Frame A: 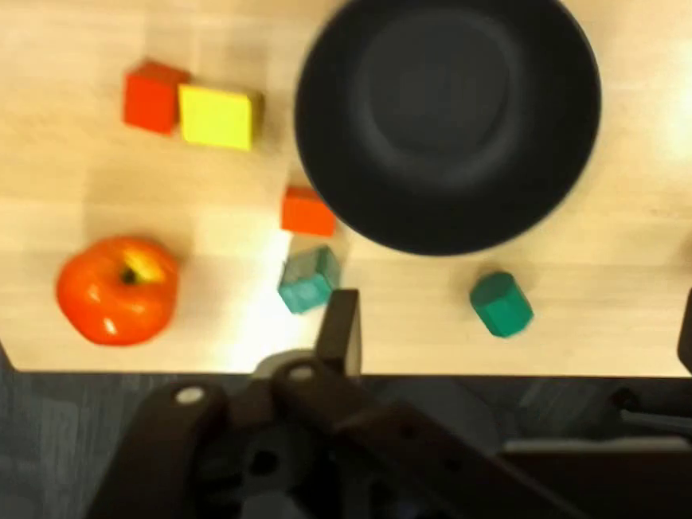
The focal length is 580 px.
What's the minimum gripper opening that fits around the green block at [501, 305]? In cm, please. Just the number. 3.9
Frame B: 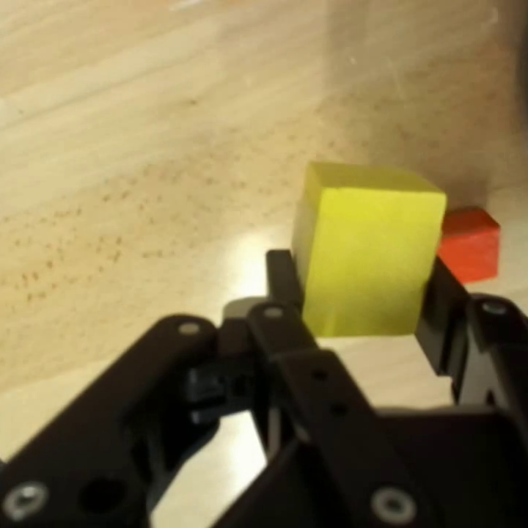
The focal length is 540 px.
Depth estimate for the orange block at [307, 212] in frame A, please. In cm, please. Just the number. 40.2
